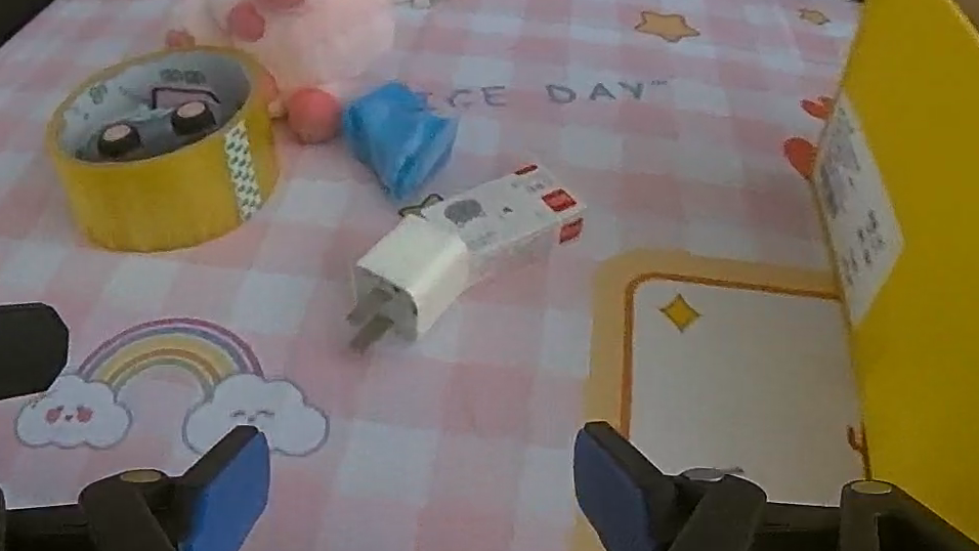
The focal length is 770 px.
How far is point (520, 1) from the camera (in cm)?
41.5
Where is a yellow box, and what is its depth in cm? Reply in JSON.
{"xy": [965, 327], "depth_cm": 16.3}
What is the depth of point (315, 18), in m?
0.293
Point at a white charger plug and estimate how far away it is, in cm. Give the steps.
Pixel: (453, 260)
Opposite edges: (355, 333), (455, 233)
Size in the image = sqrt((455 - 355)^2 + (333 - 233)^2) = 141 px
Physical size: about 4.6 cm
Depth = focal length * physical size / size in the image = 770 * 4.6 / 141 = 25.1 cm
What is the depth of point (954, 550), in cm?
6.6
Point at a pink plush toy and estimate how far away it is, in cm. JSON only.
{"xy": [309, 14], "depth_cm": 29.2}
